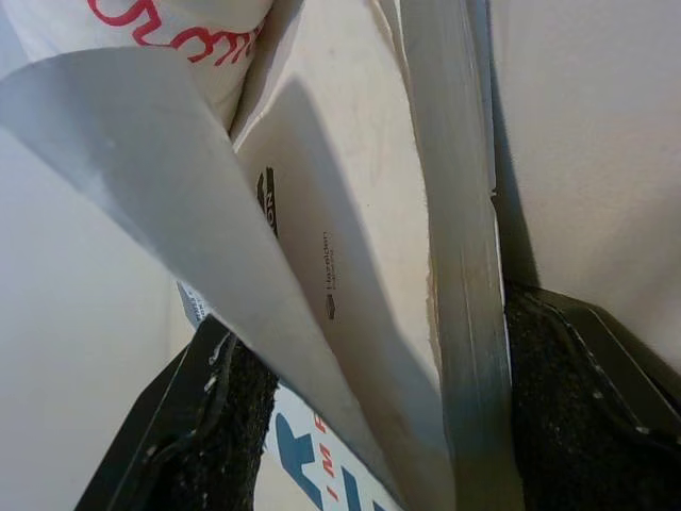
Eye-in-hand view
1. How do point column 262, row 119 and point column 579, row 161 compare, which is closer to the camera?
Point column 579, row 161 sits closer.
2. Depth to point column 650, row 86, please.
Maybe 6.7 centimetres.
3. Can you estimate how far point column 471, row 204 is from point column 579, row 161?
Straight line: 2.2 centimetres.
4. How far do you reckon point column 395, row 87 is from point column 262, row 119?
Estimated: 8.8 centimetres.
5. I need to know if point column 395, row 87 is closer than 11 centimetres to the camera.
yes
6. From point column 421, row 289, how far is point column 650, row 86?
Just about 4.8 centimetres.
